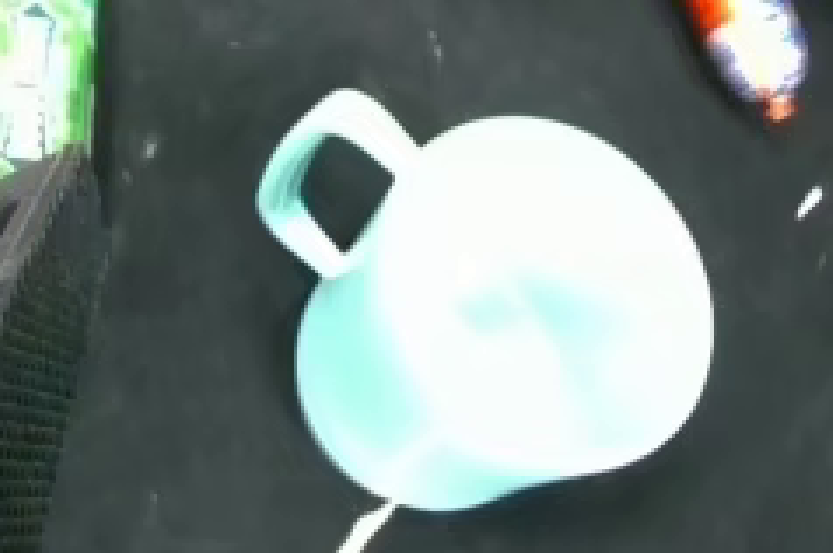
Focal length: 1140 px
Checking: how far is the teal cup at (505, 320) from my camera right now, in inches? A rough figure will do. About 9 inches from the camera.
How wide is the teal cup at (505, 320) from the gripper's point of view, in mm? 100 millimeters, roughly.
